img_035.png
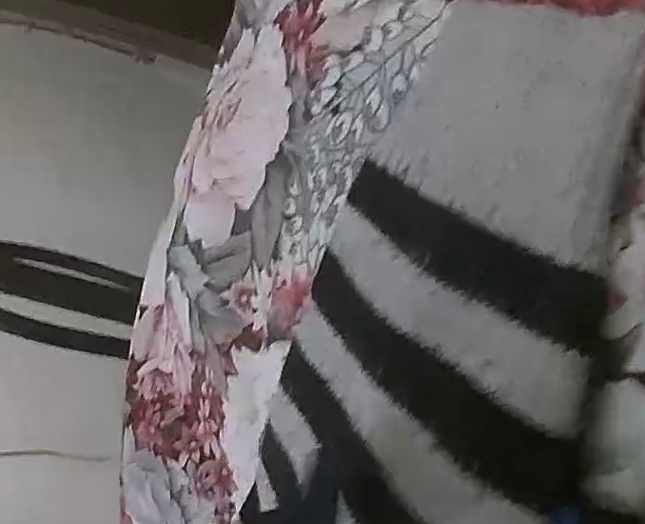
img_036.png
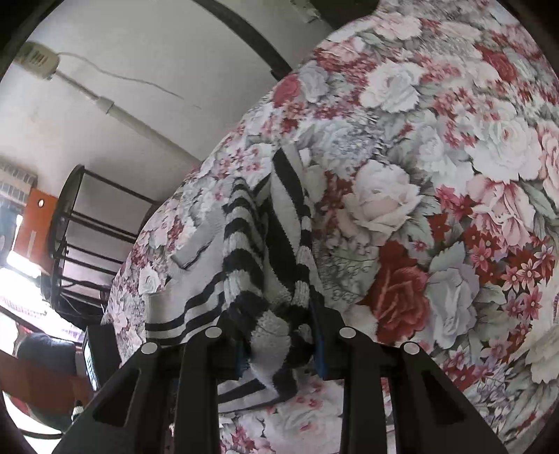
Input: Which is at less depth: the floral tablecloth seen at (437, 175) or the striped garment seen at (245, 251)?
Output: The striped garment
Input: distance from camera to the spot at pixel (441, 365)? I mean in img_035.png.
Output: 11.7 centimeters
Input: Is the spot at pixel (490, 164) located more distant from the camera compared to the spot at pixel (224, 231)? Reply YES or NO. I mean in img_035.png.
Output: NO
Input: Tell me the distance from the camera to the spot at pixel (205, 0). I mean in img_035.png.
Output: 47.2 centimeters
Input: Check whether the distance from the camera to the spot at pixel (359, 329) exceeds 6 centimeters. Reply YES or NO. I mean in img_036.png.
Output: YES
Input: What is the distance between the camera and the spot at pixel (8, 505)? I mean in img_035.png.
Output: 69.2 centimeters
